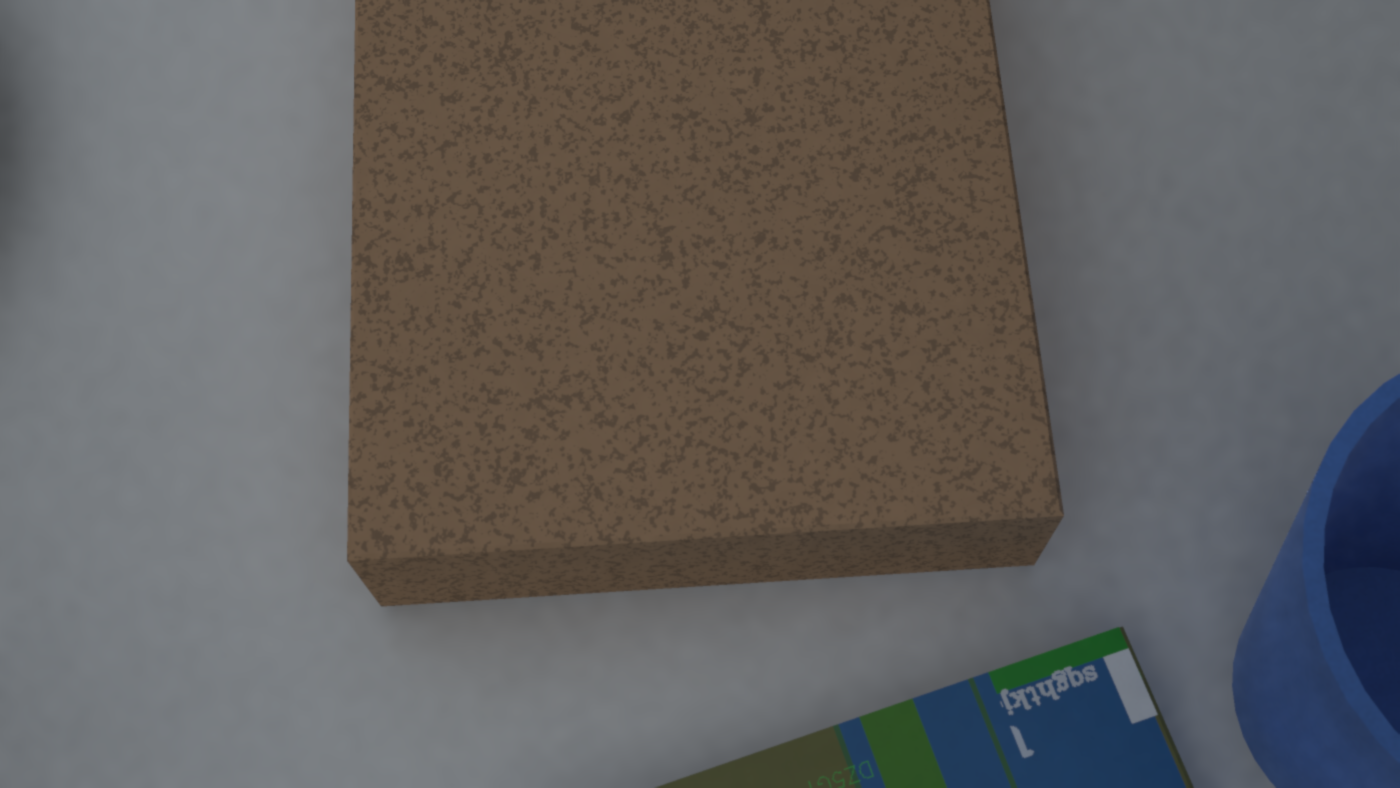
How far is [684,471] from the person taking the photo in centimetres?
30.1

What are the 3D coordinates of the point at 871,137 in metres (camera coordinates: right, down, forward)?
(0.032, -0.048, 0.324)

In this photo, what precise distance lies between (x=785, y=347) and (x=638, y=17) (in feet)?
0.246

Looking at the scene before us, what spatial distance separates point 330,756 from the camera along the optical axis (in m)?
0.316

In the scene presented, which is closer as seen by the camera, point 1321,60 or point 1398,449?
point 1398,449

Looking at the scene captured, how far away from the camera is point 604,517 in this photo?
0.298 meters

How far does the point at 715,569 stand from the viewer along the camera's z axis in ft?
1.036

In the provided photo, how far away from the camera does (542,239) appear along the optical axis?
1.042 ft

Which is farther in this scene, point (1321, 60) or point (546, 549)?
point (1321, 60)

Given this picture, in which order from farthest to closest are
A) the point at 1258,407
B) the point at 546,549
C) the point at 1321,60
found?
the point at 1321,60 → the point at 1258,407 → the point at 546,549

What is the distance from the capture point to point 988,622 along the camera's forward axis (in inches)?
12.74

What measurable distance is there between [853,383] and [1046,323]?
5.9 centimetres

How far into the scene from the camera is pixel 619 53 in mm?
332

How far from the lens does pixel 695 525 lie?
0.974 ft

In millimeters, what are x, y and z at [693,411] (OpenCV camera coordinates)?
(-1, 3, 305)

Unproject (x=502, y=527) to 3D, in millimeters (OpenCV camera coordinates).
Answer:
(-34, 23, 297)

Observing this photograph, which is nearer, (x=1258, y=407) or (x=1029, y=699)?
(x=1029, y=699)

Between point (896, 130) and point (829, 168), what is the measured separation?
1.5cm

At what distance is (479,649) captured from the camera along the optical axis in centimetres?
32.3

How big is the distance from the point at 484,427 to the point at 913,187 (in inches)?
3.58

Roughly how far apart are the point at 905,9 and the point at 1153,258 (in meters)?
0.072

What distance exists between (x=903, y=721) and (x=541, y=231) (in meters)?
0.111

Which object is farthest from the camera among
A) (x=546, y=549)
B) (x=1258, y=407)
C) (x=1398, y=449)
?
(x=1258, y=407)
